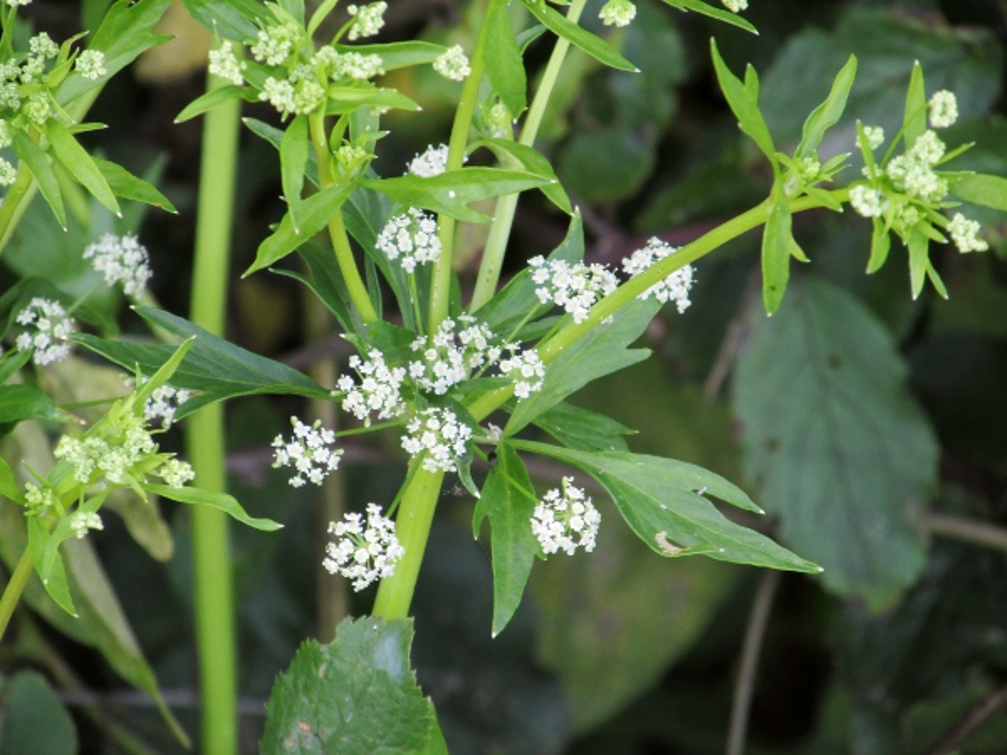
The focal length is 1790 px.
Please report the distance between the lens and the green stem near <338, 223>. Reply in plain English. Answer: The distance between the camera and the green stem near <338, 223> comes out to 33.3 centimeters.
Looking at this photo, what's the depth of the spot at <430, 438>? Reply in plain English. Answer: The depth at the spot at <430, 438> is 33.1 centimeters.
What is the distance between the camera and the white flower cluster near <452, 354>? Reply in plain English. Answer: In camera coordinates, the white flower cluster near <452, 354> has a depth of 33.9 centimeters.
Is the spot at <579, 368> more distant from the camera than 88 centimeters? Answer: no
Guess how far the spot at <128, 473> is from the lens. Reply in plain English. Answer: Along the camera's viewing axis, the spot at <128, 473> is 31.9 centimeters out.
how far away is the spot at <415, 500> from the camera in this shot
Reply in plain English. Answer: The spot at <415, 500> appears at a camera distance of 35.0 centimeters.
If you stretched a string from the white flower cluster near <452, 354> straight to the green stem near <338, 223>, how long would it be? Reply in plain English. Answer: In the real scene, the white flower cluster near <452, 354> and the green stem near <338, 223> are separated by 3.3 centimeters, point to point.
